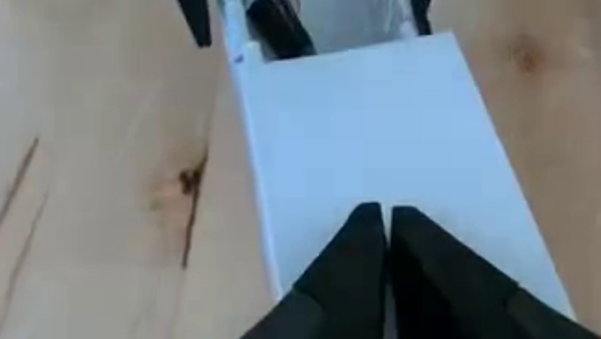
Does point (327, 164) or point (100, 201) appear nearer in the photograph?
point (327, 164)

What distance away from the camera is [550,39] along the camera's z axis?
0.17 metres

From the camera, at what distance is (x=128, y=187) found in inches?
6.02

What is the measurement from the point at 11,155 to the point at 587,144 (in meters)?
0.15

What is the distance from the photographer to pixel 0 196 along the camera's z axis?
15.2 cm

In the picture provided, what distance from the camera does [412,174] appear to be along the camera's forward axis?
0.340ft

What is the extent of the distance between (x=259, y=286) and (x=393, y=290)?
0.173 ft

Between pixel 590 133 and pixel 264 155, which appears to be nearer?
pixel 264 155

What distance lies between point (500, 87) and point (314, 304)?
117 mm

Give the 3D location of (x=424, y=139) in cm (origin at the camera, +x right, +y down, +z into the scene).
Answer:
(2.3, -0.6, 10.7)

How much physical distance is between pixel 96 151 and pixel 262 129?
0.07 m

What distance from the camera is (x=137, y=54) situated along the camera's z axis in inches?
6.82

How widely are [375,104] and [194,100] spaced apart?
7.0cm

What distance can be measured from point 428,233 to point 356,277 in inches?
0.76

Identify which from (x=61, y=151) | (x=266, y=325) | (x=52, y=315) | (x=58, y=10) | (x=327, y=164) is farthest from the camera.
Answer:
(x=58, y=10)

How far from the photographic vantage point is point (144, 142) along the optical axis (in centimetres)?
15.9

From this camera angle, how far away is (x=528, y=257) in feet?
0.31

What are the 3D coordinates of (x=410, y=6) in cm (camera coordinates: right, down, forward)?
(2.3, -3.4, 12.0)

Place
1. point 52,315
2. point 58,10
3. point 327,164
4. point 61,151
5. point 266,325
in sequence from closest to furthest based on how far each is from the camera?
point 266,325, point 327,164, point 52,315, point 61,151, point 58,10

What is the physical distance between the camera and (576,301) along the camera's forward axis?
137 millimetres

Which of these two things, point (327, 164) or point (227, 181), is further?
point (227, 181)

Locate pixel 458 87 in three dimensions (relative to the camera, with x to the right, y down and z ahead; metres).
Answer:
(0.030, -0.016, 0.112)

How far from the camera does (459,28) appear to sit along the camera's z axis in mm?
177
